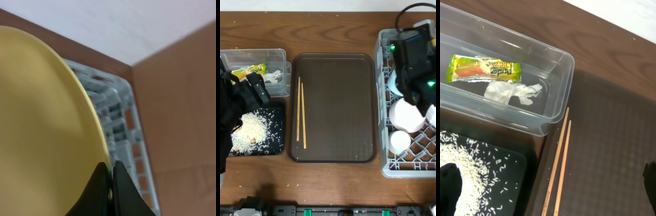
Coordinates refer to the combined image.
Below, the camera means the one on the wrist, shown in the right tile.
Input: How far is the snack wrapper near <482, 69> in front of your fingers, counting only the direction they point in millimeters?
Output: 322 mm.
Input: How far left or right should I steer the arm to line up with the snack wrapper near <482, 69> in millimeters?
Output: 132 mm left.
